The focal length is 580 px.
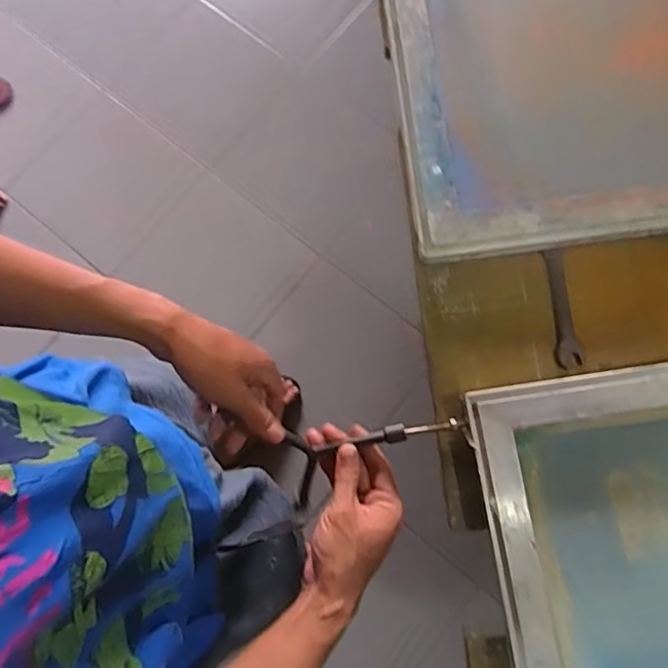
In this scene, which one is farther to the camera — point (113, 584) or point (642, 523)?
point (642, 523)

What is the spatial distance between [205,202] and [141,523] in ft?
4.627

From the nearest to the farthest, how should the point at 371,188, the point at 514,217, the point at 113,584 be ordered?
1. the point at 113,584
2. the point at 514,217
3. the point at 371,188

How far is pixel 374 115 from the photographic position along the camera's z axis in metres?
1.580

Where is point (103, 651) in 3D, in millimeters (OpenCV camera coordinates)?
(-132, 181, 328)

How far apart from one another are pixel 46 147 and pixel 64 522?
1663mm

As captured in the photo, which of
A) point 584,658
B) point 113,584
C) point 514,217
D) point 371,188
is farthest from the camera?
point 371,188

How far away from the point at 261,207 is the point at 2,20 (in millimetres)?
974

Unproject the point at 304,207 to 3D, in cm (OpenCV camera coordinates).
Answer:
(-8.1, -35.2, 160.1)

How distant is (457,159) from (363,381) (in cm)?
101.6

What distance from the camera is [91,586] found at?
0.283m

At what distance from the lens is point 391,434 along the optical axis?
20.35 inches

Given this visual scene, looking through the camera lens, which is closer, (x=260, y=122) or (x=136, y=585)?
(x=136, y=585)

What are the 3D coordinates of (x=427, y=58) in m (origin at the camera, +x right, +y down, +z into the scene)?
(0.092, -0.271, 0.569)

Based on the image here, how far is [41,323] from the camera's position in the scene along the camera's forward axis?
432mm

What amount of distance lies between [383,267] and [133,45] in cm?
106.3

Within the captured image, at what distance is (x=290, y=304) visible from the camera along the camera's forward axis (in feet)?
5.172

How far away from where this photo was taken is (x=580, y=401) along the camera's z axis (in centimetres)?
48.9

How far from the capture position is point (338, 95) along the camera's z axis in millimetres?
1619

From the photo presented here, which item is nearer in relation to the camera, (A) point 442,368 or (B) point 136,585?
(B) point 136,585

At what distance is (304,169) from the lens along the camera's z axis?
162.0 cm

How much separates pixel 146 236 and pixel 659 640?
4.995ft

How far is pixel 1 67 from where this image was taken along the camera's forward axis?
1674mm
